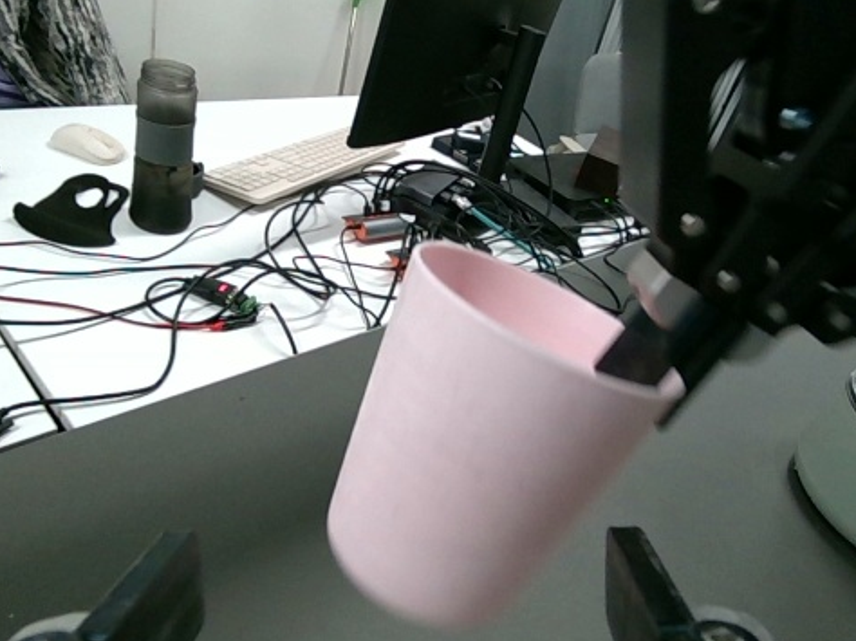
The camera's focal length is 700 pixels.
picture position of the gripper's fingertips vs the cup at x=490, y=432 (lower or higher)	lower
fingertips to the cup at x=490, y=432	2.2 cm to the right, 2.0 cm up, 5.1 cm forward
